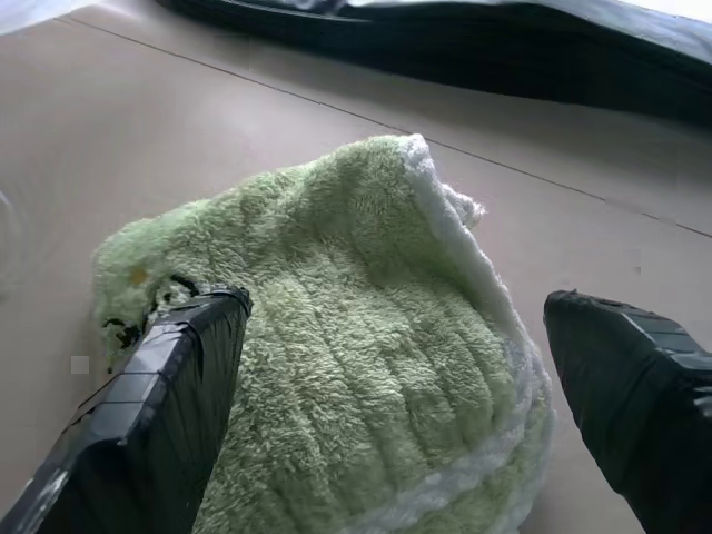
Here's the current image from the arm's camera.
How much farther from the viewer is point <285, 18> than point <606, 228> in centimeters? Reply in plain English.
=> Relative to the camera, point <285, 18> is deeper than point <606, 228> by 7.8 centimetres.
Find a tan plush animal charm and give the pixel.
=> I don't see any tan plush animal charm in this image.
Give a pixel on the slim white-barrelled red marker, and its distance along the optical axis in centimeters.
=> The camera can't see the slim white-barrelled red marker from here.
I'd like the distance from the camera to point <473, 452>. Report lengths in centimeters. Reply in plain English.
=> The camera sees point <473, 452> at a depth of 10.8 centimetres.
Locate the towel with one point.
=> <367, 355>
